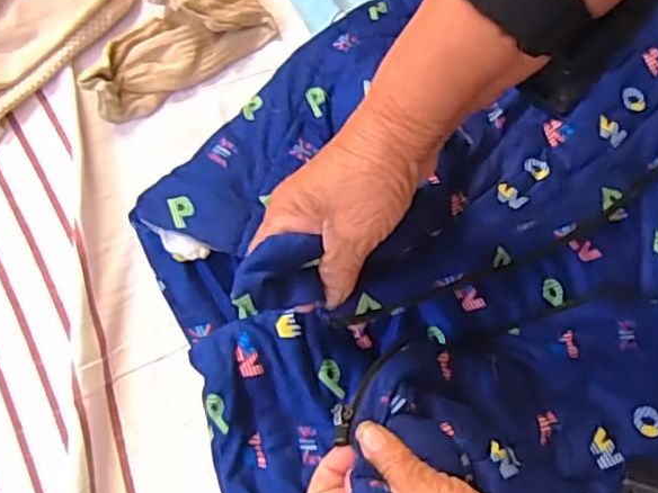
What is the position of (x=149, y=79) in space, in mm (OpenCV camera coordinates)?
(-118, -110, 443)

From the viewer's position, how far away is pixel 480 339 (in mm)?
408

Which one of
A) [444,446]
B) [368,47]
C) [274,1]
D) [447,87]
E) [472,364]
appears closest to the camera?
[447,87]

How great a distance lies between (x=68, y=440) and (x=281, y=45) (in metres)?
0.290

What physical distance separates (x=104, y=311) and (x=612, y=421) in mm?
308

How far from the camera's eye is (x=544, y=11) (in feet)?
0.874

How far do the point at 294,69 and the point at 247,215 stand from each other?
0.102 meters

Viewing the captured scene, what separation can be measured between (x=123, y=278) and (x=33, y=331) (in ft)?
0.210

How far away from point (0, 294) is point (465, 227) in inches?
11.44

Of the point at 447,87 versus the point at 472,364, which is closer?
the point at 447,87

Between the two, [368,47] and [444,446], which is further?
[368,47]

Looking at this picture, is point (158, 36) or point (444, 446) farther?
point (158, 36)

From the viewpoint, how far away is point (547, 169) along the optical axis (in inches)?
16.69

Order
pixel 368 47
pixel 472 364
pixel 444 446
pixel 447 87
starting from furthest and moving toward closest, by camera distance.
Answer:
pixel 368 47
pixel 472 364
pixel 444 446
pixel 447 87

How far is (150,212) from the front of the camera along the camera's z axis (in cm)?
41.0

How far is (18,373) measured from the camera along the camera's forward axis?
0.407 m

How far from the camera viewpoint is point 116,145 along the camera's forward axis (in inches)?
17.56

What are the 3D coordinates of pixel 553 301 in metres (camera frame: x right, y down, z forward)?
(0.138, 0.034, 0.421)

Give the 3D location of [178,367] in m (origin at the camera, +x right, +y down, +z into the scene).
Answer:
(-0.093, 0.074, 0.413)

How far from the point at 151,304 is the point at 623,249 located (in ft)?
0.983

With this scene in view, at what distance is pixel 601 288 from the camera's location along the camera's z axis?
0.418 metres

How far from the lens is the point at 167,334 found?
16.54 inches

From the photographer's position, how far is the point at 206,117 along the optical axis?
0.459 meters
